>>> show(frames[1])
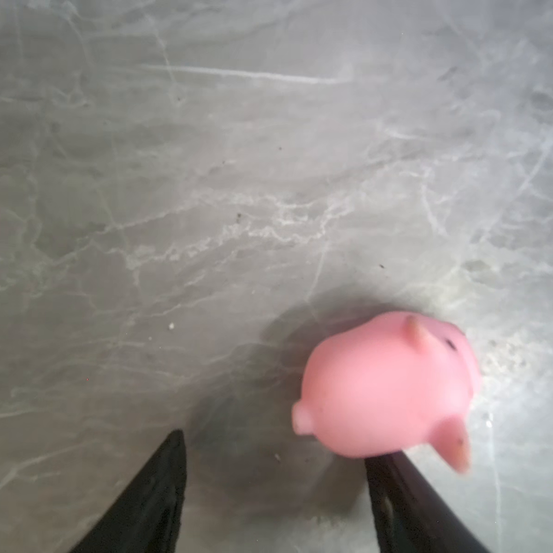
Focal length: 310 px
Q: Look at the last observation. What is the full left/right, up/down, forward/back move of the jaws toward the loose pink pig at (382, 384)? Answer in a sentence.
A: That's 1.0 inches right, 1.3 inches up and 0.3 inches back.
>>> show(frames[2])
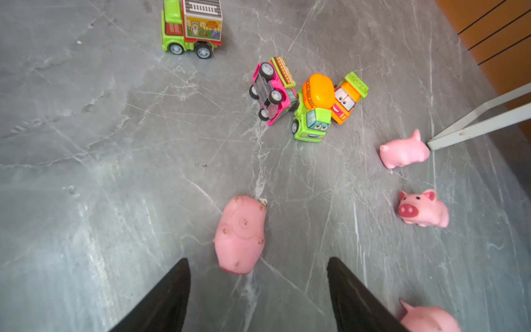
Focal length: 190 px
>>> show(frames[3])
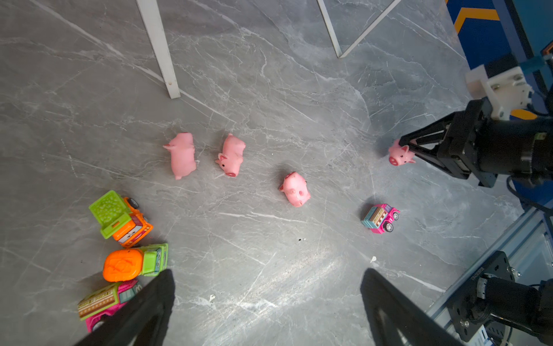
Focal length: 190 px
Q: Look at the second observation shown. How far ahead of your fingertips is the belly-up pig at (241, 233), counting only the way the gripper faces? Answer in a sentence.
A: It's 0.8 inches.
